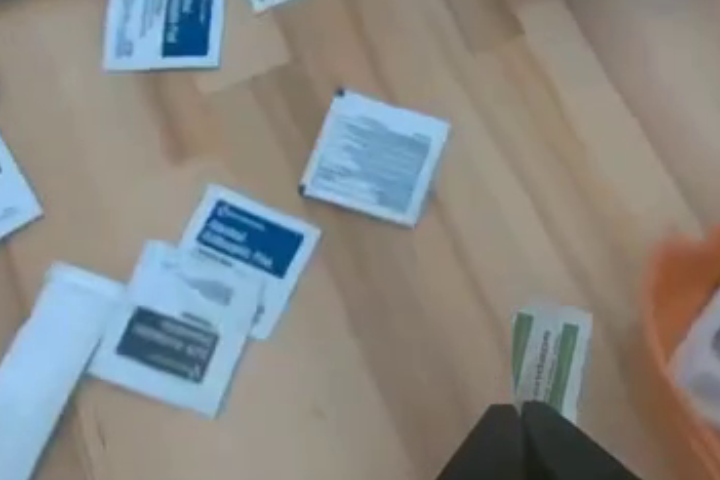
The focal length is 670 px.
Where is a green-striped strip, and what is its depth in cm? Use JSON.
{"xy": [569, 341], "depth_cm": 14.9}
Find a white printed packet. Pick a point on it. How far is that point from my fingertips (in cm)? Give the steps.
Where the fingertips would meet: pixel (520, 430), depth ≈ 10.9 cm
White printed packet: pixel (376, 156), depth ≈ 27.1 cm
Forward = object depth − fingertip depth = 27.1 − 10.9 = 16.2 cm
Right of the fingertips ≈ -4.3 cm
Down from the fingertips ≈ -8.4 cm
Total distance = √(forward² + right² + down²) = √(16.2² + (-4.3)² + (-8.4)²) = 18.7 cm
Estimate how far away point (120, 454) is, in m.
0.244
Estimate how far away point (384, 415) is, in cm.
24.8
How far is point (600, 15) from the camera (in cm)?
28.9
